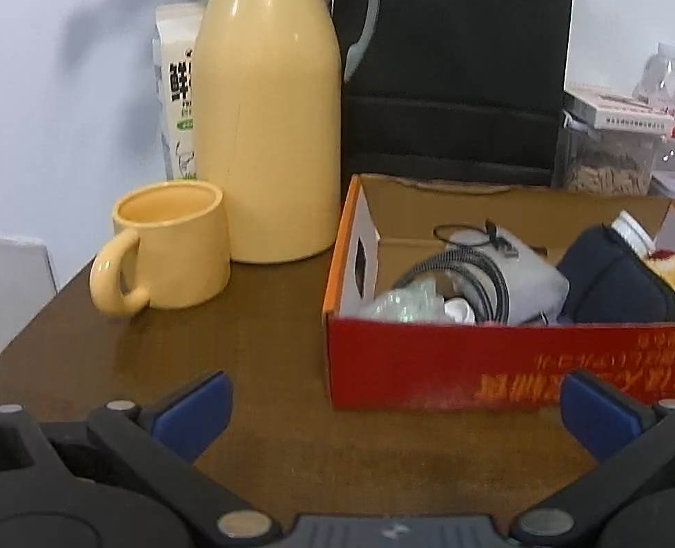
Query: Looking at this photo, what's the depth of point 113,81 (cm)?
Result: 68.8
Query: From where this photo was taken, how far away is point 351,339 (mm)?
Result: 280
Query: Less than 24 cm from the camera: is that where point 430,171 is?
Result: no
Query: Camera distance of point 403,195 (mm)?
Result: 474
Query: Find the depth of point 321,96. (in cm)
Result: 42.7
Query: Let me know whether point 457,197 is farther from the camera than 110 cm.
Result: no
